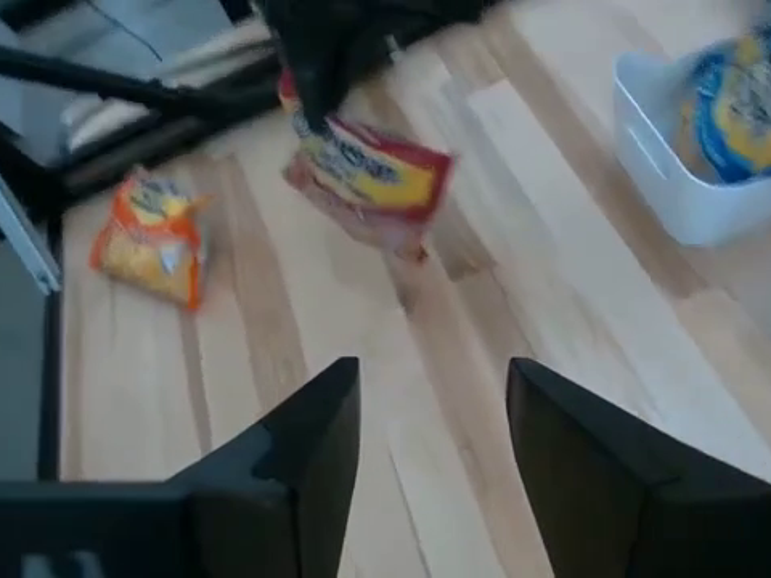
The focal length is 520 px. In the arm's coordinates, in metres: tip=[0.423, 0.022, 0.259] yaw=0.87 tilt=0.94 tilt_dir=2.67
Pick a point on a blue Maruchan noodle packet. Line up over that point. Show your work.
Blue Maruchan noodle packet: at (754, 106)
Where the gripper would land: (530, 528)
Offset right in the picture ≈ 0.174 m
Offset up in the picture ≈ 0.225 m
Picture right, in the arm's axes = (cos(yaw), sin(yaw)) = (cos(0.87), sin(0.87)) = (0.645, 0.764)
Picture up, in the arm's axes = (-sin(yaw), cos(yaw)) = (-0.764, 0.645)
Move = offset right × picture right + offset up × picture up = 0.174 × (0.645, 0.764) + 0.225 × (-0.764, 0.645) = (-0.060, 0.278) m
New position = tip + move = (0.423, 0.022) + (-0.060, 0.278) = (0.363, 0.300) m
Distance to move = √((-0.060)² + 0.278²) = 0.284 m
Lined up before moving (within 0.02 m)? 0.284 ≥ 0.02, so no
